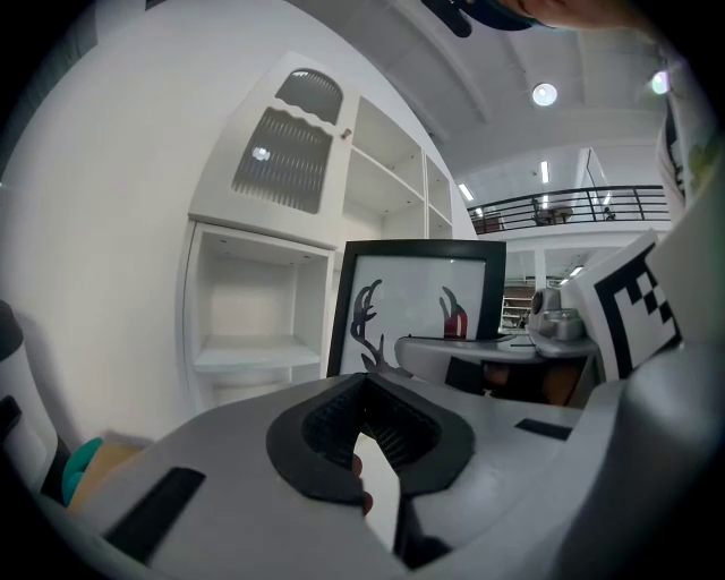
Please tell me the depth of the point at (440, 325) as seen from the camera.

around 13.4 centimetres

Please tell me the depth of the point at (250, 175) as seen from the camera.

around 25.7 centimetres

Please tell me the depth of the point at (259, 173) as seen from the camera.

around 26.7 centimetres

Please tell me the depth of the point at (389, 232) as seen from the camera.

around 79.8 centimetres

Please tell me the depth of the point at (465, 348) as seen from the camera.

around 9.4 centimetres

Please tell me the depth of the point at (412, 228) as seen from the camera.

around 69.5 centimetres

